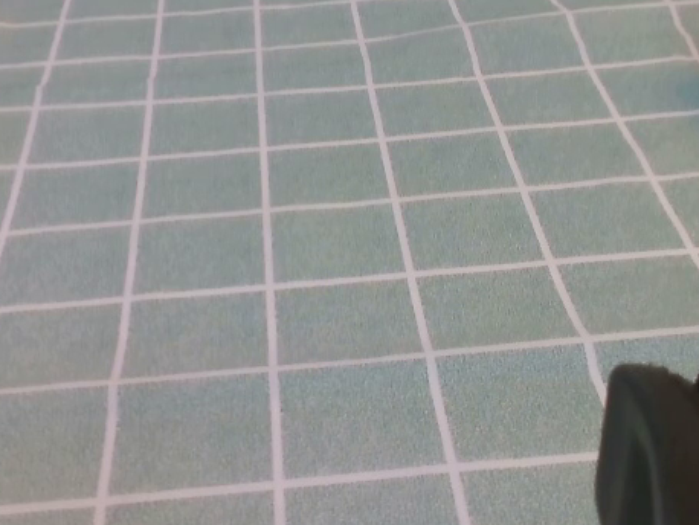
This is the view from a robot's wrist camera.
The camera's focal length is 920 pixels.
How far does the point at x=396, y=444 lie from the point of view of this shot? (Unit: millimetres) 258 mm
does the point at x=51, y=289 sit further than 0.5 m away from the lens no
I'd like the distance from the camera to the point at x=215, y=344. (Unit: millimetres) 287 mm
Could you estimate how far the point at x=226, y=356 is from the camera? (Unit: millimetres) 284 mm
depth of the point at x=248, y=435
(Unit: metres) 0.261 m
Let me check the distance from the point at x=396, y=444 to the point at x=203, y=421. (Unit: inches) 2.2 in
